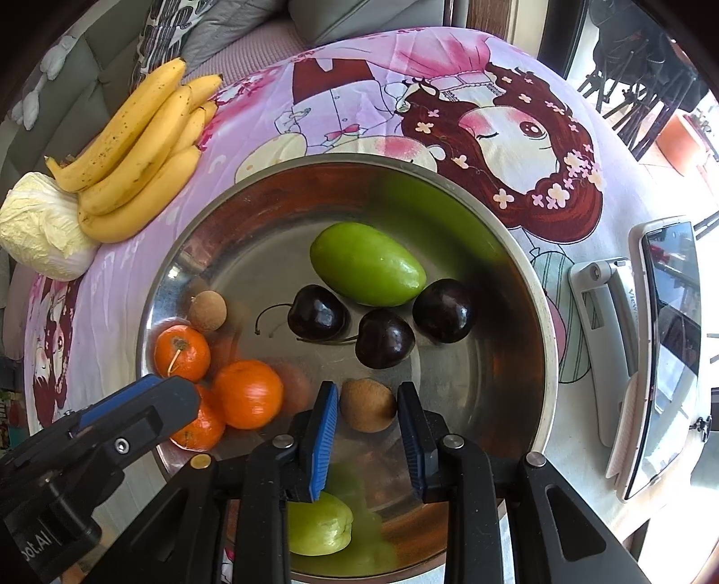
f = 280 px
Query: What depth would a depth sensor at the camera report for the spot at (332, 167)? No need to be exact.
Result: 5 inches
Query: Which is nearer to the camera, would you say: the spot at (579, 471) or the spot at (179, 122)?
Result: the spot at (579, 471)
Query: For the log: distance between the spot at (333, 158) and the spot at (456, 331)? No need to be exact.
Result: 4 inches
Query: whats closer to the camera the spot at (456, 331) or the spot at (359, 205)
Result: the spot at (456, 331)
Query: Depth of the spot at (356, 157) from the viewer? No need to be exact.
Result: 5 inches
